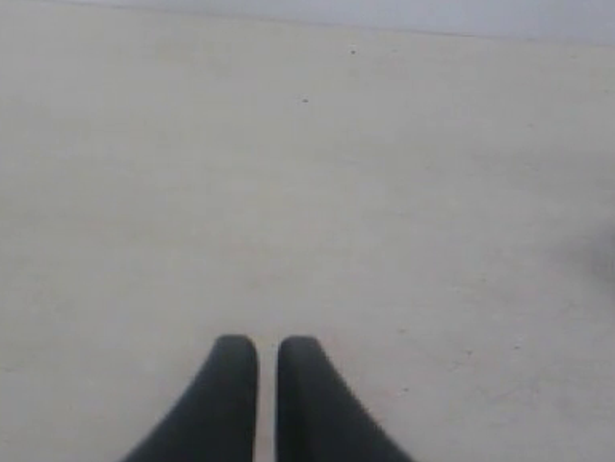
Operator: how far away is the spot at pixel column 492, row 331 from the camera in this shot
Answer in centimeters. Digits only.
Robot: 39.2
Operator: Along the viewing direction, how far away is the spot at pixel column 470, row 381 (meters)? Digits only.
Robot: 0.365
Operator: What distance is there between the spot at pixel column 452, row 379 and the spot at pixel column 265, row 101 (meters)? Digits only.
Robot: 0.276
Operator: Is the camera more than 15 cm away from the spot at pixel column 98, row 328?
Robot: yep
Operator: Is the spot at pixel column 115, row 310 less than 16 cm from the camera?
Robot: nope
